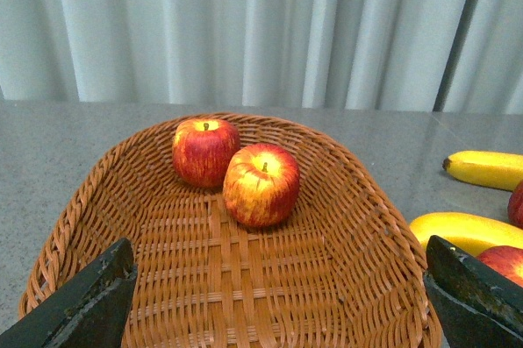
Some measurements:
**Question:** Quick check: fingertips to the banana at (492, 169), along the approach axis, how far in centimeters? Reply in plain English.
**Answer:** Only counting the approach direction, the banana at (492, 169) is forward of the fingertip plane by 26.4 cm.

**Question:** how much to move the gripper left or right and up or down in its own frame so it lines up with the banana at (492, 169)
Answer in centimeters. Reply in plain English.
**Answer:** The alignment correction needed for the banana at (492, 169) in the tool frame is 27.8 cm to the right and 13.3 cm down.

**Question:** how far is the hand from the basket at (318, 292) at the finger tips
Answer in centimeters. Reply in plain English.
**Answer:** The distance from the fingertips to the basket is 17.8 cm.

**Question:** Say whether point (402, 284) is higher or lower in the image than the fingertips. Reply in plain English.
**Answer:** In the image, point (402, 284) appears lower than the fingertips.

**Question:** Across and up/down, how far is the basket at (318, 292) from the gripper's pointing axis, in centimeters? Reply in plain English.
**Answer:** In the gripper's frame, pointing the fingers straight at the basket at (318, 292) calls for a shift of 4.7 cm to the right and 14.1 cm down.

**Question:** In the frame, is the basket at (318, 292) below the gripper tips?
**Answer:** Yes.

